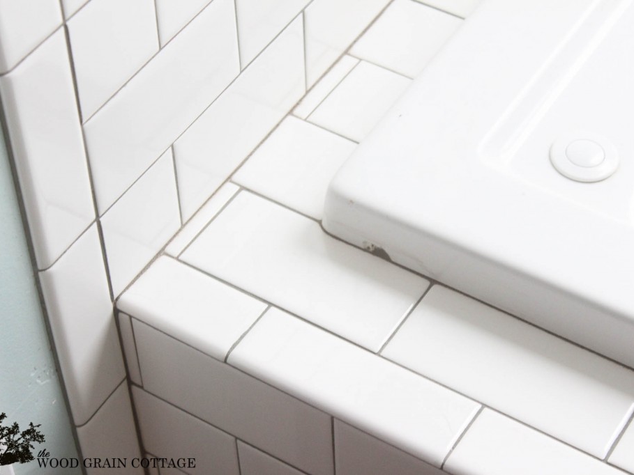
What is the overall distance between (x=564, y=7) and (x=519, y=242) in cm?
31

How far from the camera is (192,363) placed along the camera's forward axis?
82 centimetres

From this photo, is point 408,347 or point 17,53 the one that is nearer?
point 17,53

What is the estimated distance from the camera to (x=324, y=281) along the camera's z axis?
32.6 inches

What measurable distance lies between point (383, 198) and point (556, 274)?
0.15 m

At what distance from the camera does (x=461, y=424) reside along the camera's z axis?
0.74 m

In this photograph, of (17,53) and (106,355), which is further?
(106,355)

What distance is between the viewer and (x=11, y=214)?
2.21 feet

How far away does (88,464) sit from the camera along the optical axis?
2.92 feet

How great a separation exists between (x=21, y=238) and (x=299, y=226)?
262 millimetres

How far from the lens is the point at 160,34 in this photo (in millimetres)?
731

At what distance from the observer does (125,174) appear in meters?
0.76

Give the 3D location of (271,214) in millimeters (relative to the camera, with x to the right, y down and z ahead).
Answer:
(-40, -21, 883)

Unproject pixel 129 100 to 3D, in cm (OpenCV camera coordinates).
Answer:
(-14, -10, 73)

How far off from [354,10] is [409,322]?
371 mm

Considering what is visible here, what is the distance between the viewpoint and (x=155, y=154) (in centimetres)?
79

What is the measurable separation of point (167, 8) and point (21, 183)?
0.17 metres

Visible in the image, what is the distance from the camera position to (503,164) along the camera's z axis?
0.91 m

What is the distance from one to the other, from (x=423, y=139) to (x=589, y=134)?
0.19m

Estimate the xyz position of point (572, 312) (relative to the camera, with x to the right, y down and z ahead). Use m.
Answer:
(0.20, 0.06, 0.77)

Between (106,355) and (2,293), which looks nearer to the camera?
(2,293)
